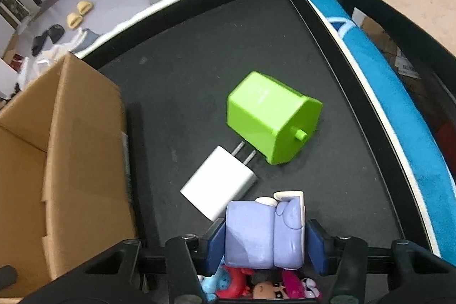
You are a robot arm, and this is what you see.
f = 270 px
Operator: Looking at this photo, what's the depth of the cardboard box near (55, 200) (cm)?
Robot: ~12.5 cm.
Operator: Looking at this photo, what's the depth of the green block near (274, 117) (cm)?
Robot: ~16.9 cm.
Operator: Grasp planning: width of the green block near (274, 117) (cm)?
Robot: ~6.3 cm.
